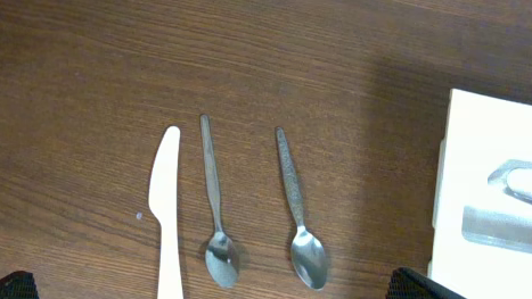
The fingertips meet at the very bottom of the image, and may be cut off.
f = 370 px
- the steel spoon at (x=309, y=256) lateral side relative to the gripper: right
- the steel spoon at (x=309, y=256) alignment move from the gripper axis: 76mm right, 128mm down
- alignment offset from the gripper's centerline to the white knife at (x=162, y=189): 43mm left, 83mm down
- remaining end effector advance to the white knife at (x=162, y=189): 192mm
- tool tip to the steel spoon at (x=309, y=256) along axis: 163mm
